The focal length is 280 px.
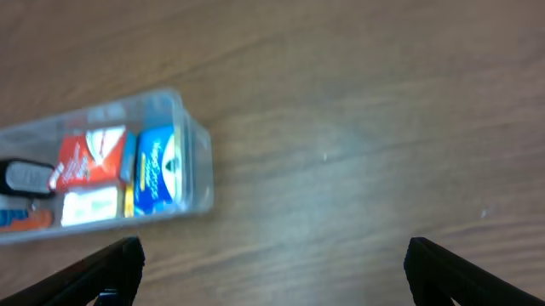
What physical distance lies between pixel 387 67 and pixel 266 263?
27.6 cm

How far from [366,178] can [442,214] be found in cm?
8.2

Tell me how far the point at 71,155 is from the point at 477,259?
45.5 centimetres

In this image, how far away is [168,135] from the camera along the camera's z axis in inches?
13.74

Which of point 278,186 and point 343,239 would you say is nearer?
point 343,239

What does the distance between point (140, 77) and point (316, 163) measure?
0.31 meters

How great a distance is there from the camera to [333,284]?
29.0 cm

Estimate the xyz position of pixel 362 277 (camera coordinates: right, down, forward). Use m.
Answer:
(0.096, 0.131, 0.285)

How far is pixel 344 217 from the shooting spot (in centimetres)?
30.6

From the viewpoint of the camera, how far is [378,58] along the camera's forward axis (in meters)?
0.35

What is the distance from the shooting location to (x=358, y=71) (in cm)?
34.8

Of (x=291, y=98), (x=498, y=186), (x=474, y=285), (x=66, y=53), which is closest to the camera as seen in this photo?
(x=474, y=285)

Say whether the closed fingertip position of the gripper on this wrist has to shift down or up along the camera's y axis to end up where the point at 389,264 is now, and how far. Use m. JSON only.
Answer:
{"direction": "down", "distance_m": 0.082}

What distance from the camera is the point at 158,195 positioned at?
0.33 meters

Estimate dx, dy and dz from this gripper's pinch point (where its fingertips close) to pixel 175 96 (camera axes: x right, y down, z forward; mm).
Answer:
(-96, -92, 188)

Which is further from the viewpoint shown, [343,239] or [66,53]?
[66,53]

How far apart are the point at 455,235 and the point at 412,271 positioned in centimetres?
23.7

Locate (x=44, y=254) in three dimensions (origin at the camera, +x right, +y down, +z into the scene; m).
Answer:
(-0.317, 0.145, 0.385)

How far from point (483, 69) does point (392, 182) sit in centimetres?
16.8

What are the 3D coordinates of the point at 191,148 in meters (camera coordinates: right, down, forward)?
(-0.085, -0.004, 0.297)

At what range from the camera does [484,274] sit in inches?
2.55

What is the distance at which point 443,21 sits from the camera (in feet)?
1.11

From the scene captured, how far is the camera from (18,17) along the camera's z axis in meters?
0.56

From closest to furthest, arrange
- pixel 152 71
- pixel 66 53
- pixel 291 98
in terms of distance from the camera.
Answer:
pixel 291 98 < pixel 152 71 < pixel 66 53

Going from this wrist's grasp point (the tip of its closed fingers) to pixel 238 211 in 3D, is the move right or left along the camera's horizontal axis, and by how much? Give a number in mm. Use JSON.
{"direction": "left", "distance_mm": 39}

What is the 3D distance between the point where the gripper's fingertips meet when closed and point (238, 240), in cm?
24.6

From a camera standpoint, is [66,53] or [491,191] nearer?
[491,191]
